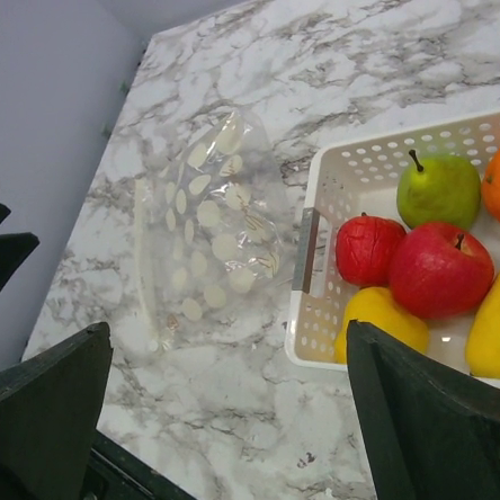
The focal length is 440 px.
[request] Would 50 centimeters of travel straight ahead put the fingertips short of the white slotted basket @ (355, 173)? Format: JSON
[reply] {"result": false}
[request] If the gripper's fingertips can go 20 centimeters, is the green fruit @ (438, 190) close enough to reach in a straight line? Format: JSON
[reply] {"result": false}
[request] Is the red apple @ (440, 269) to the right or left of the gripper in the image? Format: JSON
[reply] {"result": "right"}
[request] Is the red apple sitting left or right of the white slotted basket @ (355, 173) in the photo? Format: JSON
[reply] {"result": "right"}
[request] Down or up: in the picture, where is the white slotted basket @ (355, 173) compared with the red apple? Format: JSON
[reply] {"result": "up"}
